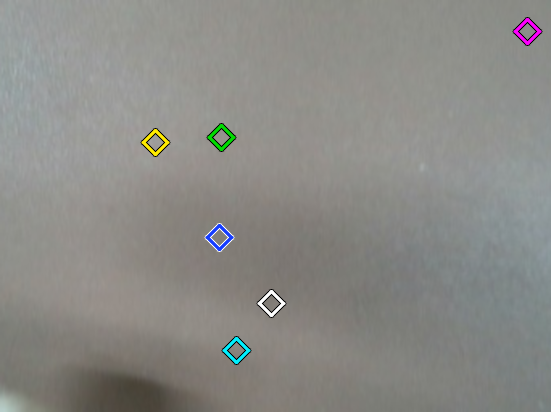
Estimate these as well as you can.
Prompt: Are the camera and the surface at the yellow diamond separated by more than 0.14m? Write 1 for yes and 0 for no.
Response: 1

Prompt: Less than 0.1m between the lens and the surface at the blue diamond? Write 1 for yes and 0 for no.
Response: 0

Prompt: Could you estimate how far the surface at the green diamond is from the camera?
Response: about 0.18m

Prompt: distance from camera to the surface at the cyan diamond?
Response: about 0.19m

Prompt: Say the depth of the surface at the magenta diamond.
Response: about 0.19m

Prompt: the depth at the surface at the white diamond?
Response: about 0.19m

